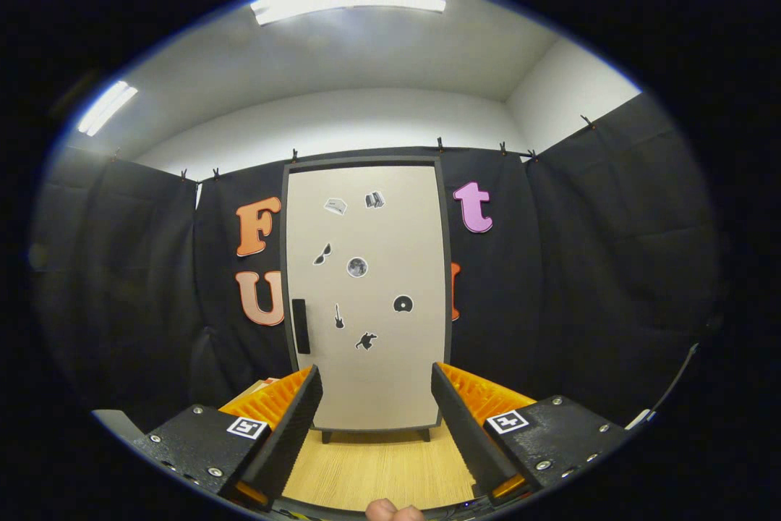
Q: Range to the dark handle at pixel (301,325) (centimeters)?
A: ~46.9 cm
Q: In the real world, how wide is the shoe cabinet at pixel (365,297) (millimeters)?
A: ~362 mm
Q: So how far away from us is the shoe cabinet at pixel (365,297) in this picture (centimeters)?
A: ~47.4 cm
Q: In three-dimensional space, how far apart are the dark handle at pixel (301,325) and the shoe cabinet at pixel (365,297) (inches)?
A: ~6.0 in
